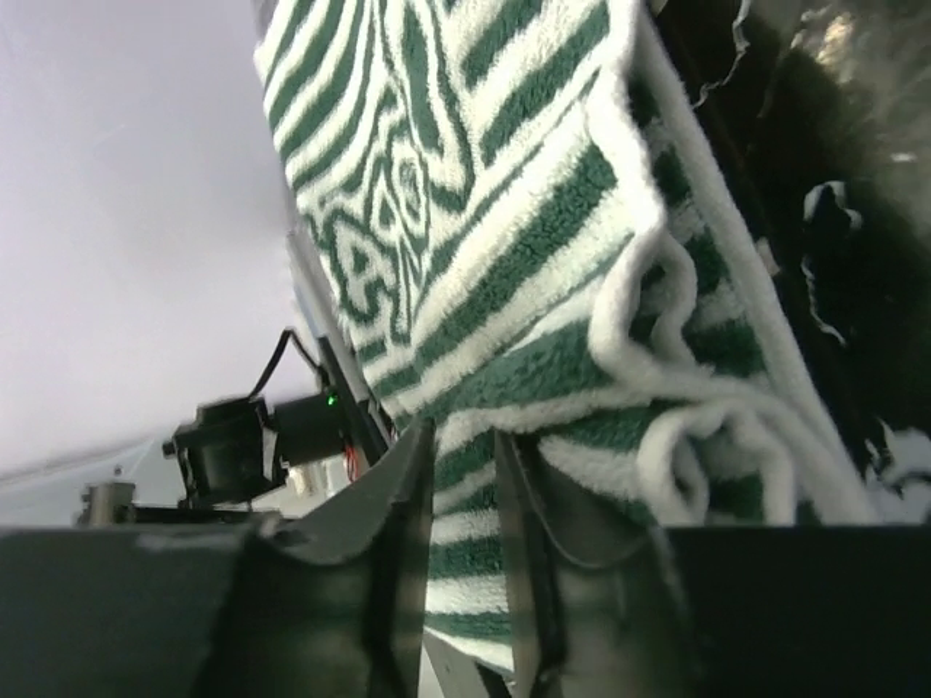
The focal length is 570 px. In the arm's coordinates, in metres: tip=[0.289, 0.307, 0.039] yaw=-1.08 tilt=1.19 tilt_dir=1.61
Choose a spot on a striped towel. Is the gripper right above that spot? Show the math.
Striped towel: at (544, 268)
Where the gripper would land: (564, 403)
Error right in the image ≈ 0.020 m (as if seen from straight overhead; perspective puts the point's pixel left of the landing spot)
Error up in the image ≈ 0.047 m
Image right, in the arm's axes = (cos(yaw), sin(yaw)) = (cos(-1.08), sin(-1.08)) = (0.471, -0.882)
Image up, in the arm's axes = (-sin(yaw), cos(yaw)) = (0.882, 0.471)
Move = error right × image right + error up × image up = 0.020 × (0.471, -0.882) + 0.047 × (0.882, 0.471) = (0.051, 0.004) m
New position = tip + move = (0.289, 0.307) + (0.051, 0.004) = (0.340, 0.311) m
Distance to move = √(0.051² + 0.004²) = 0.051 m
Lined up (within 0.02 m)? 0.051 ≥ 0.02, so no
